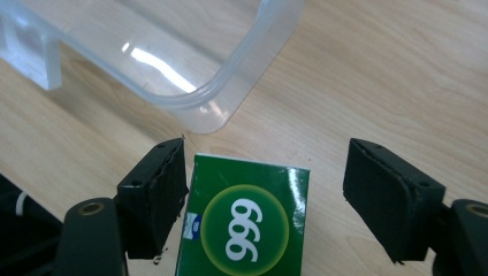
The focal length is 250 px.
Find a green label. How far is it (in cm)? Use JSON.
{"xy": [244, 215], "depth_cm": 15.1}
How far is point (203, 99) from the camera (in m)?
0.15
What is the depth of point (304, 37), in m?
0.26
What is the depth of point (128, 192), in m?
0.07
